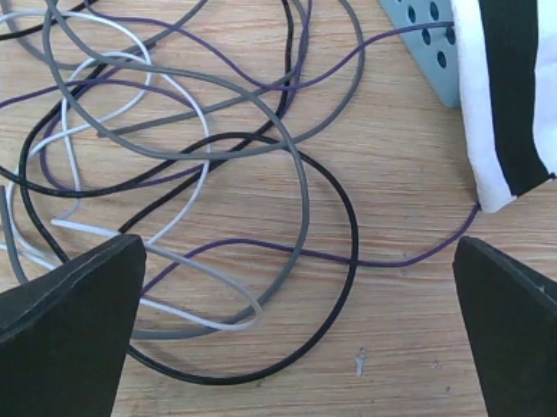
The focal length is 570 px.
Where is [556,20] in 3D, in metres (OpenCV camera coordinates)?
(0.097, -0.066, 0.188)

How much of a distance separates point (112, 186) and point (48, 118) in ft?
0.154

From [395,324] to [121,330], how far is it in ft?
0.363

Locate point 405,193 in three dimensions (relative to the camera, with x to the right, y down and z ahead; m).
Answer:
(0.054, -0.007, 0.238)

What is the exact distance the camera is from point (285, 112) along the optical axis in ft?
0.837

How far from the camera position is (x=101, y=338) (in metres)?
0.122

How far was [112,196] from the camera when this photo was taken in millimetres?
232

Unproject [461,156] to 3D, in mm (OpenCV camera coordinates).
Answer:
(82, -24, 248)

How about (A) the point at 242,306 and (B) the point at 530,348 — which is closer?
(B) the point at 530,348

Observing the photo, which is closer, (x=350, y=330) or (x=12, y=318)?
(x=12, y=318)

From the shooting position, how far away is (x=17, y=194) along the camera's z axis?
0.232 m

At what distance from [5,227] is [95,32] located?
0.107m

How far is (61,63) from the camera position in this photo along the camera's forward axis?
10.35 inches

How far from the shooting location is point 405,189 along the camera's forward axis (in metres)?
0.238

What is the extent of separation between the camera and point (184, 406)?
0.641 ft

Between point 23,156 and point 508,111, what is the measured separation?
19.4 centimetres

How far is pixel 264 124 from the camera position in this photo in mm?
249

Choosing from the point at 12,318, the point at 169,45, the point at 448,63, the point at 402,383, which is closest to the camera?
the point at 12,318

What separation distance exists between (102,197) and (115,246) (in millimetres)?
105

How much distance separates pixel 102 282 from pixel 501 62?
0.152m

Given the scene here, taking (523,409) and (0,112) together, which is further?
(0,112)

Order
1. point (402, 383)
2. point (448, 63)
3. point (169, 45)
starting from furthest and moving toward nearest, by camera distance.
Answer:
1. point (169, 45)
2. point (448, 63)
3. point (402, 383)

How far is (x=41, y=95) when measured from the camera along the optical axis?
10.03 inches
